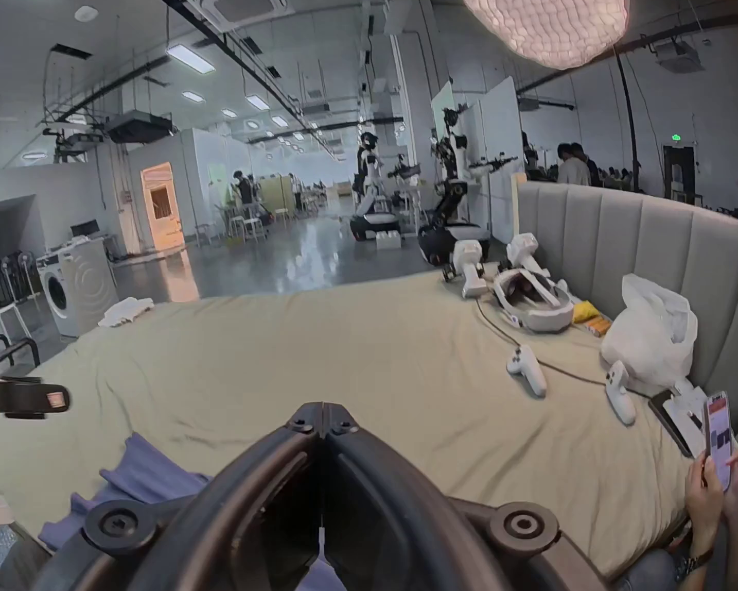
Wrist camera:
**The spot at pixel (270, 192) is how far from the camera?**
672 centimeters

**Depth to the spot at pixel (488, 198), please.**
345 centimeters

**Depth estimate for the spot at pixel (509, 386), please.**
55 centimeters

